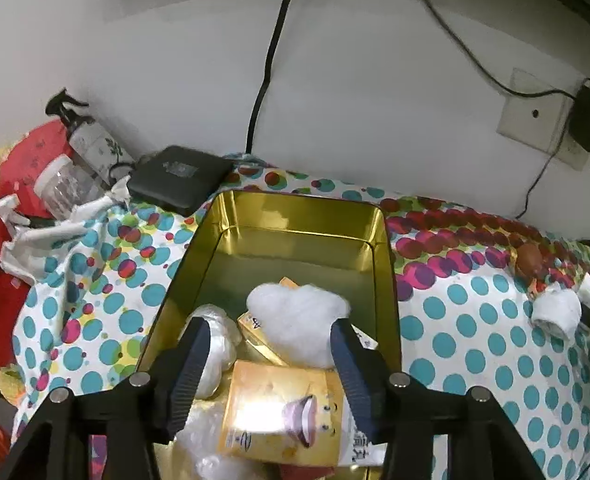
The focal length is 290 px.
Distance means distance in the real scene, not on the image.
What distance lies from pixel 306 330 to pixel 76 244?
0.941 ft

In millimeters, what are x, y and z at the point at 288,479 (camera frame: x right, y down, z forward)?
(0, 133, 119)

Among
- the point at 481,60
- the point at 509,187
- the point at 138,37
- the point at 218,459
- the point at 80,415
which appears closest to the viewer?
the point at 80,415

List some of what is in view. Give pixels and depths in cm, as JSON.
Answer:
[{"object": "white rolled sock", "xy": [298, 321], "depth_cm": 15.5}, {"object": "black box", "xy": [181, 176], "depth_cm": 32.0}, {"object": "yellow packet", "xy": [284, 415], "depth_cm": 12.0}, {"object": "gold tin", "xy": [386, 247], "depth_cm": 21.6}]

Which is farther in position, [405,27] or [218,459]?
[405,27]

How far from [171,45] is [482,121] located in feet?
1.239

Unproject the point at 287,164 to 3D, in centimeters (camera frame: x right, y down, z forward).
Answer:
(-0.9, -9.9, 36.6)

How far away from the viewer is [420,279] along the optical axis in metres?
0.259

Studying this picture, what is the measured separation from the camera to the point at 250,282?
0.810ft

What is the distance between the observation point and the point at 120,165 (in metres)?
0.334

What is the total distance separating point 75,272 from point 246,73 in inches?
11.68

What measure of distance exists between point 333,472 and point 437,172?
334 mm

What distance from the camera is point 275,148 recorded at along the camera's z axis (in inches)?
13.91

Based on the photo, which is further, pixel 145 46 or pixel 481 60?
pixel 145 46

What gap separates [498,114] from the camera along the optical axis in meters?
0.246

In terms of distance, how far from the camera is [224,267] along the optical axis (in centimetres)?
25.5

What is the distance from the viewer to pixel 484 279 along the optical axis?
259 millimetres

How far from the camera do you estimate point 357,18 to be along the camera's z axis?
0.721ft
